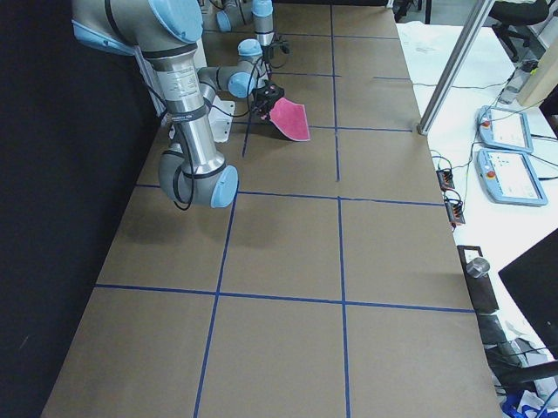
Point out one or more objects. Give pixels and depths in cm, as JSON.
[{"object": "black flat plate", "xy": [481, 291], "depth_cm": 106.4}, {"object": "silver metal cylinder", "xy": [478, 266], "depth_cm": 108.3}, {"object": "black monitor", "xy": [532, 279], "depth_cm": 88.1}, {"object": "aluminium frame post", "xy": [478, 14], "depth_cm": 101.9}, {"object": "black office chair", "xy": [519, 14], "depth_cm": 297.0}]
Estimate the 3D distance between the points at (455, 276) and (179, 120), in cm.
96.9
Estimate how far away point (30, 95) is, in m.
0.795
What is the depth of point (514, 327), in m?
1.050
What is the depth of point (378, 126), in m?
1.469
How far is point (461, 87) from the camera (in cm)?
181.1
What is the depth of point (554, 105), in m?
1.810
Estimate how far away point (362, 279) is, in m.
1.049
